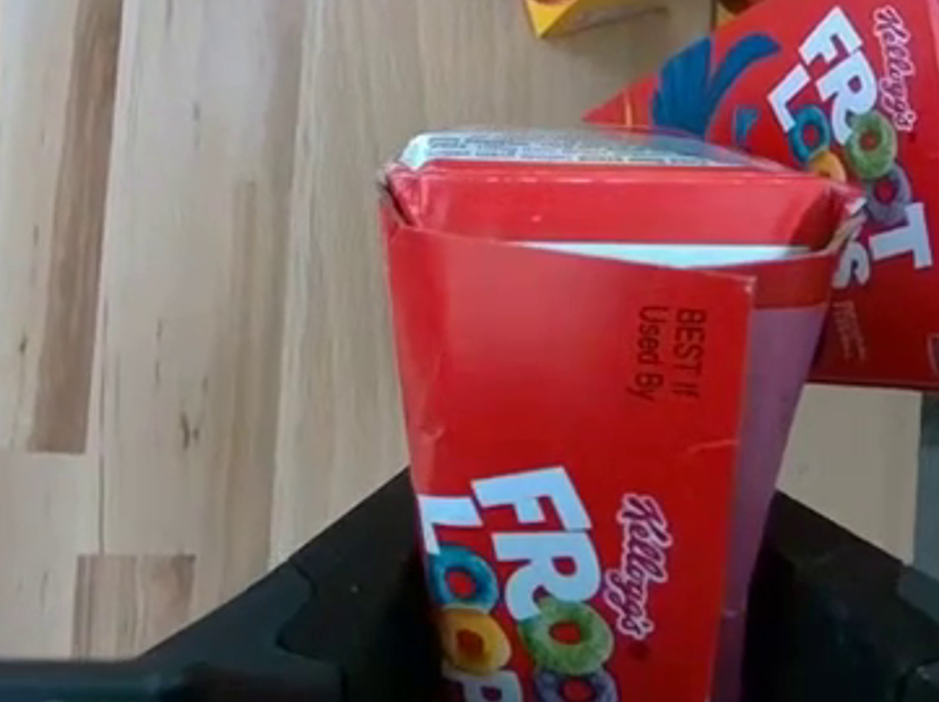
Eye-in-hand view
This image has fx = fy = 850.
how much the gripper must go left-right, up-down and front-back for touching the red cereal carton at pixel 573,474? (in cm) 0.4 cm left / 2.3 cm up / 3.6 cm back
